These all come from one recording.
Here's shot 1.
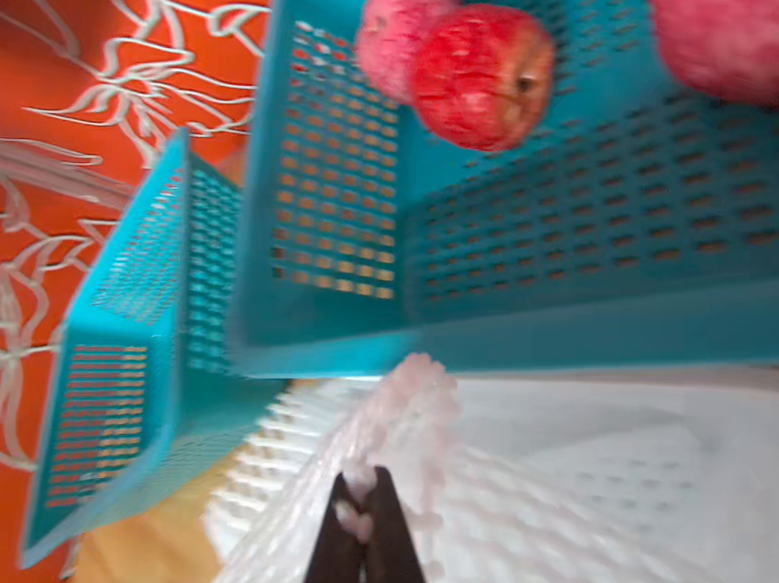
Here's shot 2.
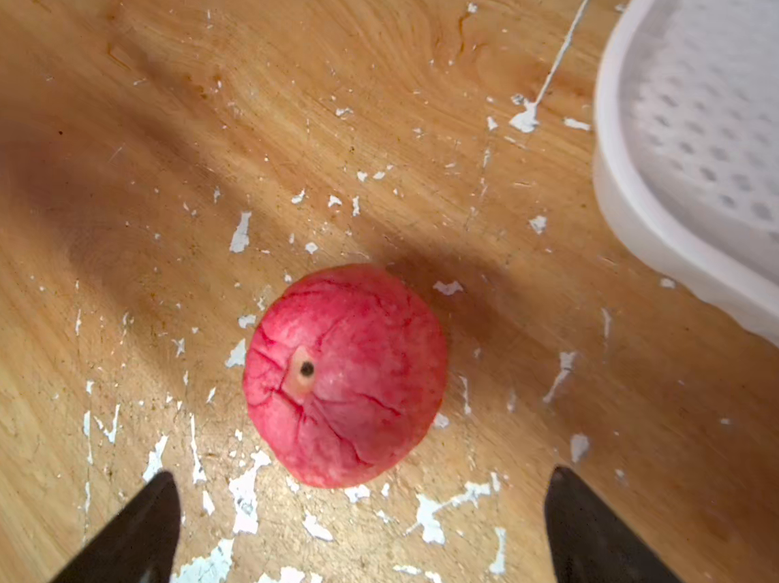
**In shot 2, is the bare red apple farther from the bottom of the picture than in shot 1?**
no

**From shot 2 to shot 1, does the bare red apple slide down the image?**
no

